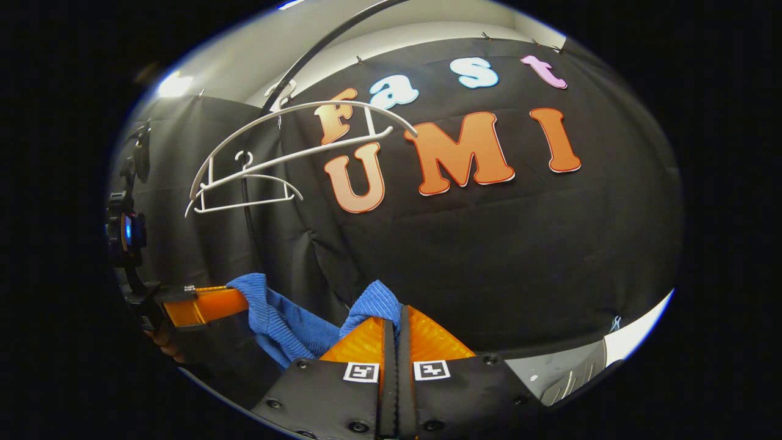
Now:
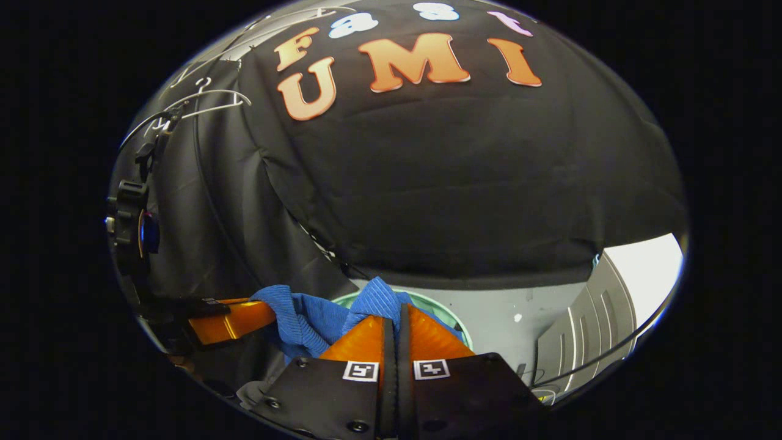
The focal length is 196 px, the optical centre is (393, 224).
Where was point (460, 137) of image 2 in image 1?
[501, 240]
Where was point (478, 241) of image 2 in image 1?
[509, 324]
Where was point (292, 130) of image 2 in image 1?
[340, 218]
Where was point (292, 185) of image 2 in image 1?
[340, 269]
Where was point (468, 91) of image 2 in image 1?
[512, 193]
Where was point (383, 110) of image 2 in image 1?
[431, 215]
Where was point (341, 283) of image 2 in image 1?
hidden
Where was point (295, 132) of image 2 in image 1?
[344, 221]
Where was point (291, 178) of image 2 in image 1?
[339, 262]
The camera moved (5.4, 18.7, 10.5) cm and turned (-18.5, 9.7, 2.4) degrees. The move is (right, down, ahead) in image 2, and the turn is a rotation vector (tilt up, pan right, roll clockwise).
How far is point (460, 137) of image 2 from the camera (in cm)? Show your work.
Same point in image 1: (501, 240)
Lens distortion: too large to triangulate
Estimated depth ≈ 63.0 cm
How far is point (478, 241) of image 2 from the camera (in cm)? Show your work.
Same point in image 1: (509, 324)
Lens distortion: too large to triangulate
Estimated depth ≈ 89.7 cm
